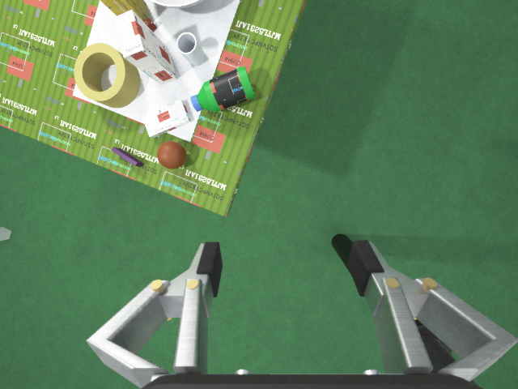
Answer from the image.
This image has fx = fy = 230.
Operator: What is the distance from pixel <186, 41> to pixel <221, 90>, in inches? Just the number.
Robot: 5.3
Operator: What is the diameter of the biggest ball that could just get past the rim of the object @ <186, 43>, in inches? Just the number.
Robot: 1.4
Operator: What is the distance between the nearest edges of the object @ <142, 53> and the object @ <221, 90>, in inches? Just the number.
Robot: 2.6
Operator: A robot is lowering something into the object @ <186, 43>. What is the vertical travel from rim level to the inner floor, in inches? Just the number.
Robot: 1.9
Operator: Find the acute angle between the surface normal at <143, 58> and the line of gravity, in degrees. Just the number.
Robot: 90
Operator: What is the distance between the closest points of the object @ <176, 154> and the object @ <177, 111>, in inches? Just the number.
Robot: 1.2
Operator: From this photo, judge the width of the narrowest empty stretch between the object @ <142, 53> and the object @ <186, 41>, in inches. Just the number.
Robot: 1.4
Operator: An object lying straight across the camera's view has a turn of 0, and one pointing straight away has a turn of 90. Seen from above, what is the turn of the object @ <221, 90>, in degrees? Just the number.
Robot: 19
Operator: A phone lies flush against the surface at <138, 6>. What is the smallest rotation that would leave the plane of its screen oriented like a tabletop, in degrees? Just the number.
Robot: 90
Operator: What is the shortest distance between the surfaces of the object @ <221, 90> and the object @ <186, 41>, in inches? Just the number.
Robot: 2.1
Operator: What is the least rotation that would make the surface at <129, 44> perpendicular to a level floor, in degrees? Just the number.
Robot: 90
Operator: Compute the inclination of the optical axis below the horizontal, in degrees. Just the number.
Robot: 82
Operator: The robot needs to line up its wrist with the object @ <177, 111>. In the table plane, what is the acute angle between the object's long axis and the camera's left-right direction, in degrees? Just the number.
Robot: 20
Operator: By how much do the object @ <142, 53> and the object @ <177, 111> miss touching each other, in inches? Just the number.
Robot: 1.9
